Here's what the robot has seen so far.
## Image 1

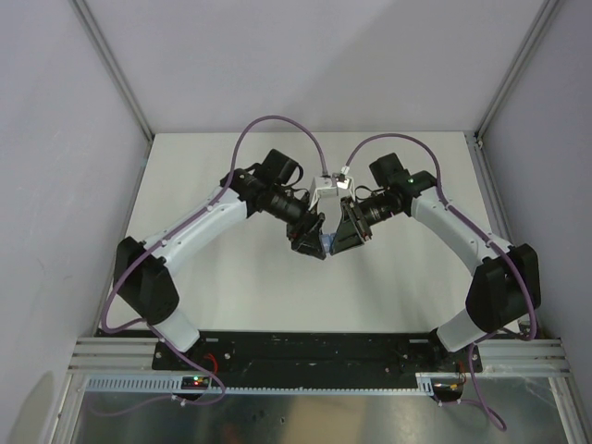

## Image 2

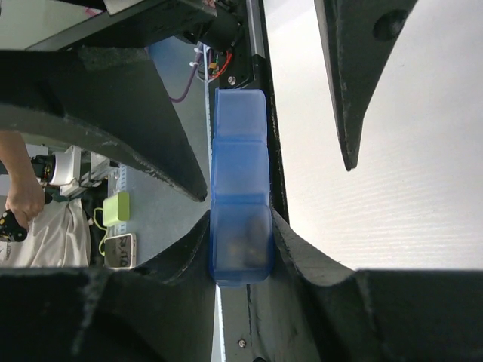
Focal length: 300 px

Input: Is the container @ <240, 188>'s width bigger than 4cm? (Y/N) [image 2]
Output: N
